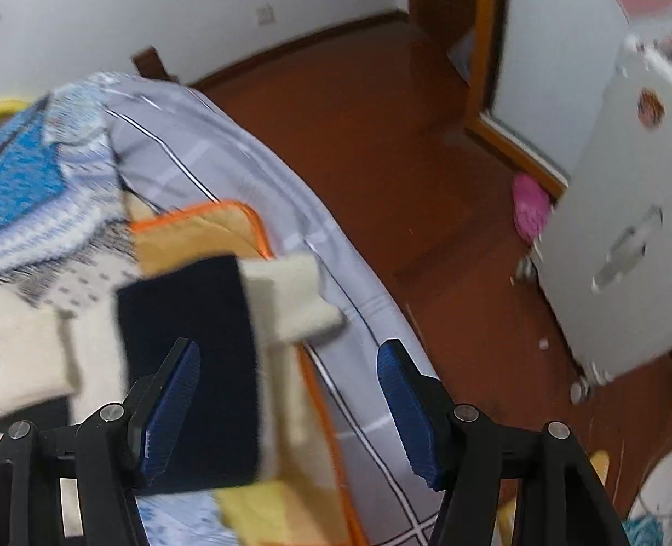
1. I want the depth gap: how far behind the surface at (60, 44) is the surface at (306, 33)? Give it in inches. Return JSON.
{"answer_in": 26.3}
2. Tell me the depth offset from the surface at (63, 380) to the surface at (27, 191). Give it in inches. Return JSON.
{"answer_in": 5.3}
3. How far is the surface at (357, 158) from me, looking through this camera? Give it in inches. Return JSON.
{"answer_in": 40.0}
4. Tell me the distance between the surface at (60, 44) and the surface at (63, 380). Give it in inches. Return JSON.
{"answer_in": 54.8}
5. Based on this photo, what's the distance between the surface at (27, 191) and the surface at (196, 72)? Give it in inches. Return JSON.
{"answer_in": 48.7}
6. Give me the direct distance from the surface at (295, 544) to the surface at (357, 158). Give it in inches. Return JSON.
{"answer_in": 39.8}
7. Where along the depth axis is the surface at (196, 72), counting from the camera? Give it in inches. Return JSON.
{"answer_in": 48.9}
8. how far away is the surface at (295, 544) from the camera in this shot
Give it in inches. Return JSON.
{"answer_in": 6.1}
